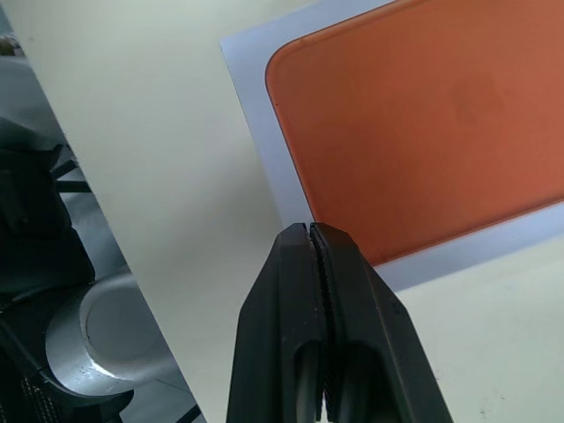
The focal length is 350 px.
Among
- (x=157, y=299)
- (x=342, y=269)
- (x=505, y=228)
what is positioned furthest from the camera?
(x=157, y=299)

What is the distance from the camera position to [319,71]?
0.108m

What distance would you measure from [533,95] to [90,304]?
11.18 inches

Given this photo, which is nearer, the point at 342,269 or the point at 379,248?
the point at 342,269

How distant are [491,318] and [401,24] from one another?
4.08 inches

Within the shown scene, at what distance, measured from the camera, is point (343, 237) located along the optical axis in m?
0.080

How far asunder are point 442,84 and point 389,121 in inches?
0.80

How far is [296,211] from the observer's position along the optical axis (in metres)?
0.104

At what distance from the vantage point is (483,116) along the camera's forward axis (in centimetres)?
10.1

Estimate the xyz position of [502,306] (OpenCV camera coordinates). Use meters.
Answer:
(0.078, 0.033, 0.118)

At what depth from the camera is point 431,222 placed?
9.6 centimetres

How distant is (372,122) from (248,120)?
39 mm

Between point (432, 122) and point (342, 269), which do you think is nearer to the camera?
point (342, 269)

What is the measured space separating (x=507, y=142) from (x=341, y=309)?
2.99 inches

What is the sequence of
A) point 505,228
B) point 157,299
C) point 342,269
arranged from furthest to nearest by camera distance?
point 157,299
point 505,228
point 342,269

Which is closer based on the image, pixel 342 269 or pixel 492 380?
pixel 342 269

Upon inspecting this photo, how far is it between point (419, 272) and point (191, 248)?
96 mm

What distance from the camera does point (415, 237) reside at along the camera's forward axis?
3.79 inches

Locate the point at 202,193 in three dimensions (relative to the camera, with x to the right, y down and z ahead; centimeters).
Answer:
(-3.4, -0.8, 15.6)

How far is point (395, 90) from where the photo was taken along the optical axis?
0.104 metres

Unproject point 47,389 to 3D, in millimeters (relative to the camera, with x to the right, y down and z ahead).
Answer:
(-169, 132, 252)

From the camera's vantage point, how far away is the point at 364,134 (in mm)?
102

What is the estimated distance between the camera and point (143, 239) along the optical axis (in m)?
0.161
